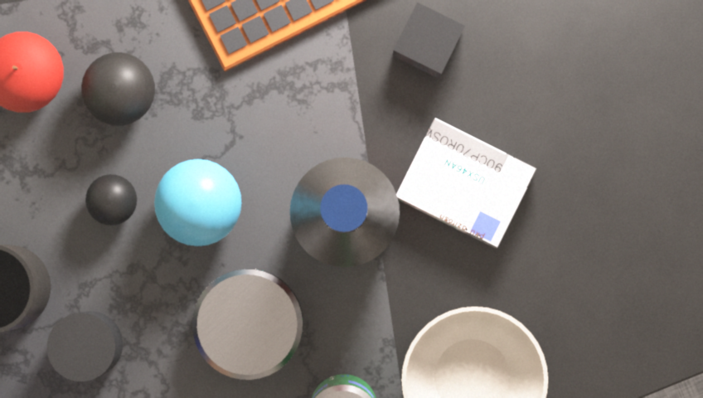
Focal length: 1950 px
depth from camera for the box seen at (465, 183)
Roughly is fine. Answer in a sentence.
The camera's distance to the box seen at (465, 183) comes out to 1.5 m.
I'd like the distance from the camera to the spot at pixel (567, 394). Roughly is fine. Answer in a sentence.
The distance from the camera to the spot at pixel (567, 394) is 1.5 m.
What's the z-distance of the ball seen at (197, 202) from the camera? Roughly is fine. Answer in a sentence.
The estimated depth of the ball seen at (197, 202) from the camera is 1.5 m.
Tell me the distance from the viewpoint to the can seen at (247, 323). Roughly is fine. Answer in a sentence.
The camera's distance to the can seen at (247, 323) comes out to 1.5 m.
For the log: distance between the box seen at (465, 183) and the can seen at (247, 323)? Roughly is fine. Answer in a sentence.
The vector from the box seen at (465, 183) to the can seen at (247, 323) has a length of 0.2 m.
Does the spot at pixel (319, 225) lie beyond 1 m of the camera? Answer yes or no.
yes
